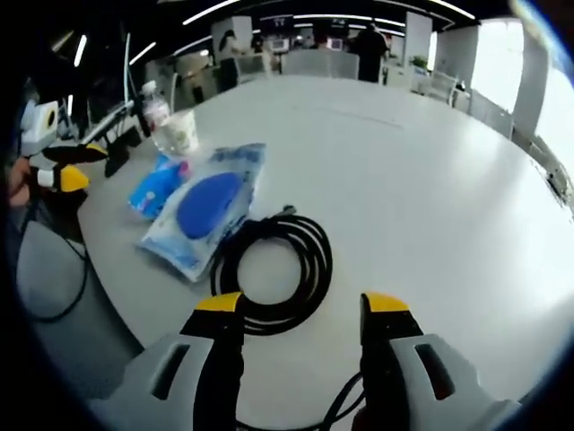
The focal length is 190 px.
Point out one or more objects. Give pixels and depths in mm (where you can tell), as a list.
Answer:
- blue pouch (154, 188): 251 mm
- clear packet (204, 211)
- coiled black cable (273, 260)
- bottle (154, 103): 268 mm

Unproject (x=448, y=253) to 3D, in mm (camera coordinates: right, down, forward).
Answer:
(180, 51, 167)

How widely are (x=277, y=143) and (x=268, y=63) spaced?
2.537 m

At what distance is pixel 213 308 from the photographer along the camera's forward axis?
0.254 feet

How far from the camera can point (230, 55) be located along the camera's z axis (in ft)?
7.571

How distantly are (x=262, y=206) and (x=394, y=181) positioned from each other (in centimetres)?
18.8

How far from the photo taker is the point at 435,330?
0.377 feet

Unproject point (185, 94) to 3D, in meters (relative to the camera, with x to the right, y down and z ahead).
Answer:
(-2.630, -2.728, 3.306)

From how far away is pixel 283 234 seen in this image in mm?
188

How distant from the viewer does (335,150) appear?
0.306 metres

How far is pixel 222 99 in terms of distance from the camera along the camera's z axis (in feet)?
2.044

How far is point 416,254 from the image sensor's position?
0.173 metres

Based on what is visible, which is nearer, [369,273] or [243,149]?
[369,273]

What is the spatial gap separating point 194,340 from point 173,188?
11.25 inches

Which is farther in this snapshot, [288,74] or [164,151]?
[288,74]

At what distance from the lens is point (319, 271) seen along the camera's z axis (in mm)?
158

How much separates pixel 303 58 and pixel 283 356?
1.265m

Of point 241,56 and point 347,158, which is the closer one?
point 347,158
